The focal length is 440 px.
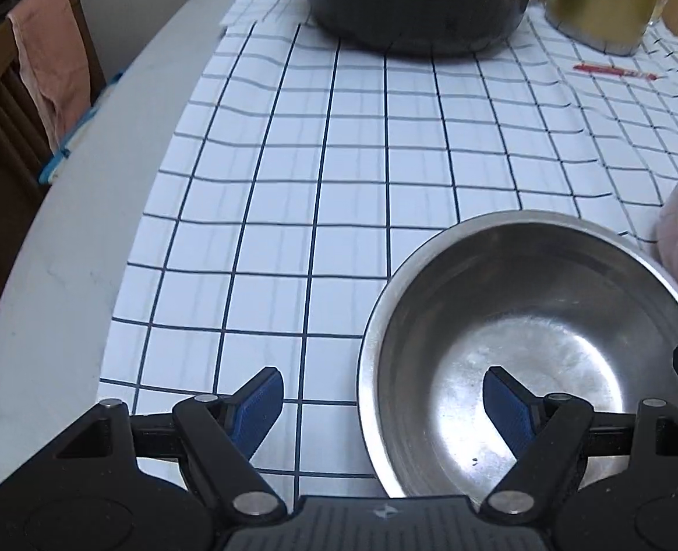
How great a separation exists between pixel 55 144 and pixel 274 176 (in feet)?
2.284

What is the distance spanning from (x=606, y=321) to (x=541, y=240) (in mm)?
61

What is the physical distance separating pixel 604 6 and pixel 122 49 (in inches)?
38.24

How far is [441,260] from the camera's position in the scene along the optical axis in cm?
20.6

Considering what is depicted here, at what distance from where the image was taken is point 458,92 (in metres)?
0.351

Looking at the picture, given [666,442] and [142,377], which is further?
[142,377]

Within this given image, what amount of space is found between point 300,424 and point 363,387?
2.35 inches

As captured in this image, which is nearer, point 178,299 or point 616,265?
point 616,265

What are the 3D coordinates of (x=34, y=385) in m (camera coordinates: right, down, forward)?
(-0.195, 0.069, 0.222)

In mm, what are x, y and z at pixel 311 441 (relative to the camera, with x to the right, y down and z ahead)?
(-15, 82, 206)

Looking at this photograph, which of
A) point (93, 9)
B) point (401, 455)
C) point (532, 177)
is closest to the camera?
point (401, 455)

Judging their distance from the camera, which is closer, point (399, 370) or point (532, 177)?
point (399, 370)

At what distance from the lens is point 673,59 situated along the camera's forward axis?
41.8 centimetres

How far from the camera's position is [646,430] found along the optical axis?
6.9 cm

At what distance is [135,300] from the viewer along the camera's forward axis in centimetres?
25.1

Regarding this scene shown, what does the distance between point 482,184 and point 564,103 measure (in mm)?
154

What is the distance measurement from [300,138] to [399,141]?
7.6cm

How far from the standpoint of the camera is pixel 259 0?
0.434m

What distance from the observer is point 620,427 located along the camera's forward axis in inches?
3.18

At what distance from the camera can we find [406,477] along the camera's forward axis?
0.155m

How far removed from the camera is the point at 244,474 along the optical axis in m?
0.069

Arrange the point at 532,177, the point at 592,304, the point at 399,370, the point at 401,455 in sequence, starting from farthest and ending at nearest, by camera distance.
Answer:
the point at 532,177 > the point at 592,304 > the point at 399,370 > the point at 401,455

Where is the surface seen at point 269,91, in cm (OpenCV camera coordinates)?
(-6.3, -15.9, 35.5)
